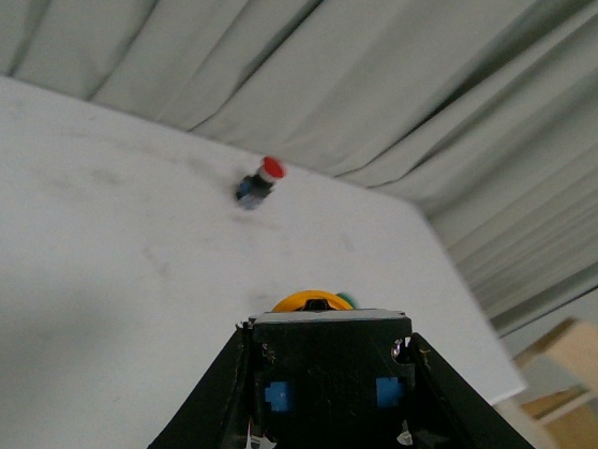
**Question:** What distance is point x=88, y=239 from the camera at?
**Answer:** 0.408 meters.

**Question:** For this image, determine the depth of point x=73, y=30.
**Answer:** 0.433 meters.

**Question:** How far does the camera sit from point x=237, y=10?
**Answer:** 0.451 meters.

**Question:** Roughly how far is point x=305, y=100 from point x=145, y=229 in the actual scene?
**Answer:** 0.306 meters.

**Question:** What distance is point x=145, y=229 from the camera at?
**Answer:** 0.463 meters.

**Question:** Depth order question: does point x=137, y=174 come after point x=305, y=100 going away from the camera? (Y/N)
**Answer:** N.

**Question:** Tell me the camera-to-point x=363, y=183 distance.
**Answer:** 0.887 meters.

